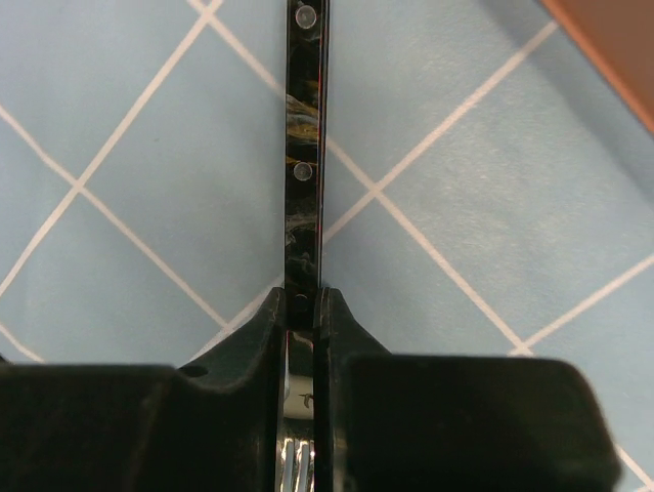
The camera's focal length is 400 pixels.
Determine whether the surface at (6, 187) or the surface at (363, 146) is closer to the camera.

the surface at (363, 146)

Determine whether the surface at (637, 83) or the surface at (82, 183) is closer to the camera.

the surface at (637, 83)

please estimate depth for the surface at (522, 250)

about 0.141 meters

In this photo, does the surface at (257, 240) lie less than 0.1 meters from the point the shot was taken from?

nope

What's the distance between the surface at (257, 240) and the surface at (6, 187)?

about 0.106 meters

